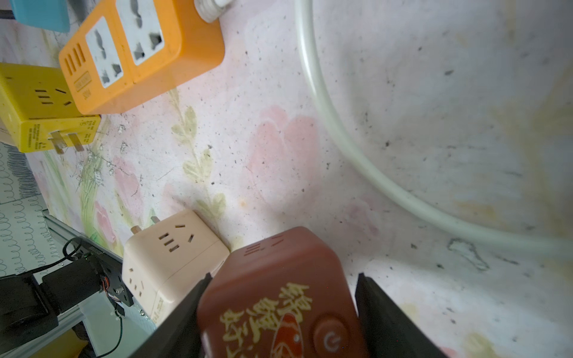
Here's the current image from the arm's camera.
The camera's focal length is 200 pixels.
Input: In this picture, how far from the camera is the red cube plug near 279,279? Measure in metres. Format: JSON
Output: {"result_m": 0.067}
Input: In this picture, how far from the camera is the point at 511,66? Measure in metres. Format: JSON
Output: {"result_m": 0.073}
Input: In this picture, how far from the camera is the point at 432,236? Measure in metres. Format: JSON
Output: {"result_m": 0.100}
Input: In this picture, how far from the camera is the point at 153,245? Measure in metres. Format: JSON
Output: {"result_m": 0.147}
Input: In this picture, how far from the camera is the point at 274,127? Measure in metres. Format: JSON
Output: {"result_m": 0.126}
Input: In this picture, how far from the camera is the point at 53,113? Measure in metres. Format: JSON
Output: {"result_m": 0.199}
